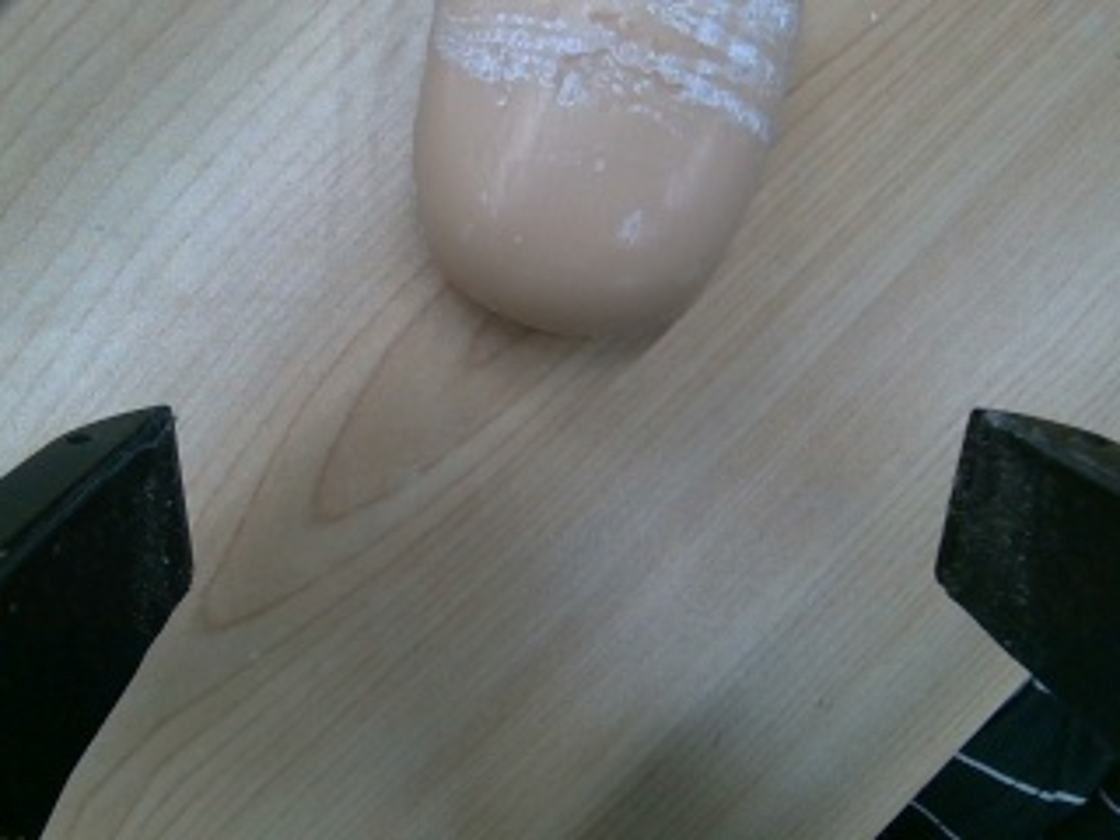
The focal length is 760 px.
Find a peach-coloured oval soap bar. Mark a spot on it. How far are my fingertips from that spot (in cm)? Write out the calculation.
Where the fingertips would meet: at (551, 433), depth ≈ 11.2 cm
Peach-coloured oval soap bar: at (600, 99), depth ≈ 11.2 cm
Forward = object depth - fingertip depth = 11.2 - 11.2 = 0.0 cm
Right of the fingertips ≈ 0.7 cm
Down from the fingertips ≈ -4.9 cm
Distance = √(forward² + right² + down²) = √(0.0² + 0.7² + (-4.9)²) = 4.9 cm
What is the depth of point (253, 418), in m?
0.137
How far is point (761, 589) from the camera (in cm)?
15.0
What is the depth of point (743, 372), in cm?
14.6
